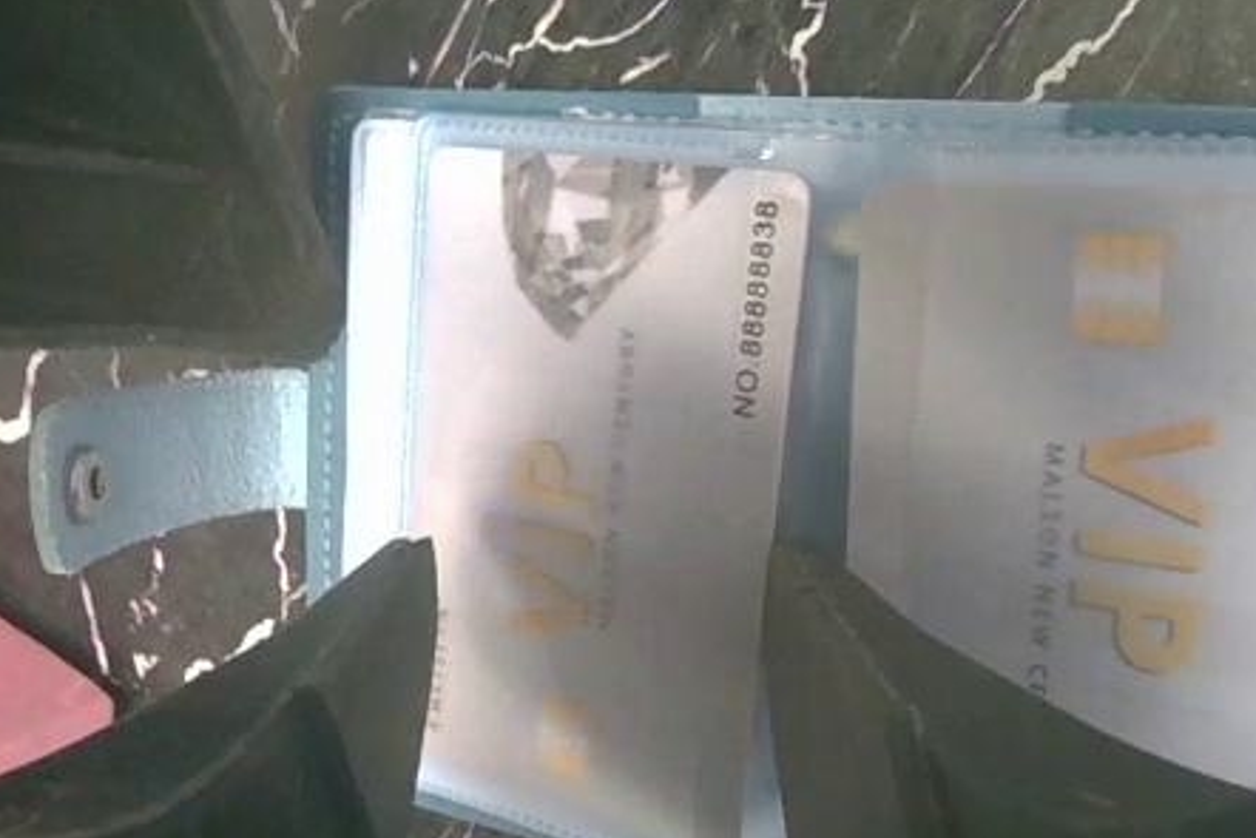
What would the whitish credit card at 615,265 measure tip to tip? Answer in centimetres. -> 8.8 centimetres
